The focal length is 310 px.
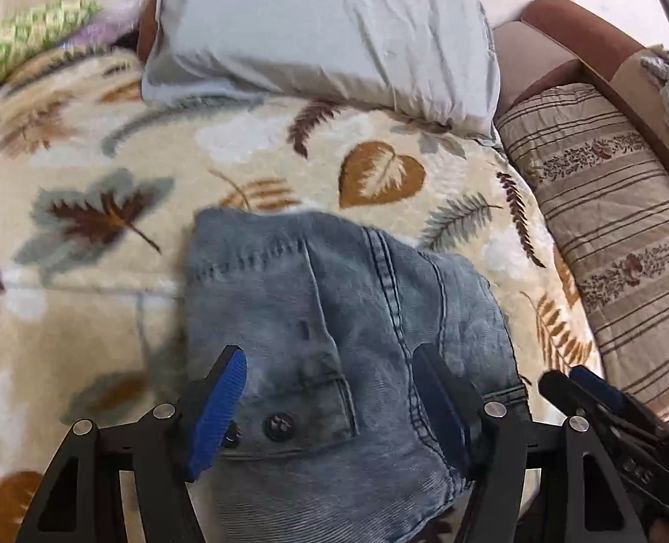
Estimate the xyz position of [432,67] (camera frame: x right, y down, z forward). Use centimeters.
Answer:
(16.9, -34.9, 42.4)

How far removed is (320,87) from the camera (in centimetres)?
40.2

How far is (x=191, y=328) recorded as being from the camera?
0.542 feet

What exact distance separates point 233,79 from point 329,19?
170 mm

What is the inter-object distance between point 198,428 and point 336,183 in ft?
1.032

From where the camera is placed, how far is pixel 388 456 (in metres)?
0.139

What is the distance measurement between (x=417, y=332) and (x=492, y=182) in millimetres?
432

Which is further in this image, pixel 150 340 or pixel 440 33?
pixel 440 33

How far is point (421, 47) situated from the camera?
0.406m

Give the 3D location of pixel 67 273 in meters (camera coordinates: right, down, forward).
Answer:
(-0.212, 0.002, 0.177)

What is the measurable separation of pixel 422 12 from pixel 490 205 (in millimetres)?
373

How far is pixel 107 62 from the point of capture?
32.0 cm

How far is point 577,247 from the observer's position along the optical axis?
431 mm

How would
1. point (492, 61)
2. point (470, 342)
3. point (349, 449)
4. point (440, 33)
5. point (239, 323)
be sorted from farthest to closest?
point (492, 61)
point (440, 33)
point (470, 342)
point (239, 323)
point (349, 449)

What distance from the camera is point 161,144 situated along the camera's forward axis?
28.5 cm

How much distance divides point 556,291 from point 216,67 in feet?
1.920

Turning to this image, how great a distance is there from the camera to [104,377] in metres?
0.155

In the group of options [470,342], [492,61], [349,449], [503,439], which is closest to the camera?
[503,439]

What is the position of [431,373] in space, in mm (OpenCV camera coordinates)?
(33, 35, 97)

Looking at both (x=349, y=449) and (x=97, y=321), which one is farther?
(x=97, y=321)

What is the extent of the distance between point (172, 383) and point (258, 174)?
225 mm

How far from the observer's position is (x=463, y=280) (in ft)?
0.676

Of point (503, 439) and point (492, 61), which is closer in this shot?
point (503, 439)
